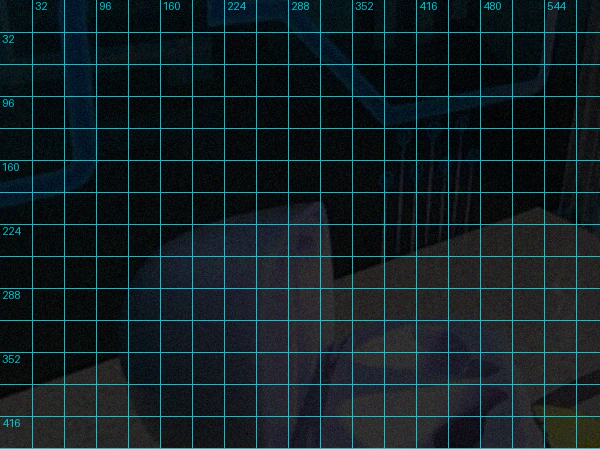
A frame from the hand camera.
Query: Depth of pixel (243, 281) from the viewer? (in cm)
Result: 6.8
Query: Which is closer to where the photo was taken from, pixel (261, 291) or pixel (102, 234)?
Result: pixel (261, 291)
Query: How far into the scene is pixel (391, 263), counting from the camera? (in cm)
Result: 76.4
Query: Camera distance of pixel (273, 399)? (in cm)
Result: 6.9
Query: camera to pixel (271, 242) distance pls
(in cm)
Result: 7.2
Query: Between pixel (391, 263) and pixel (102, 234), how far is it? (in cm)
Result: 28.5
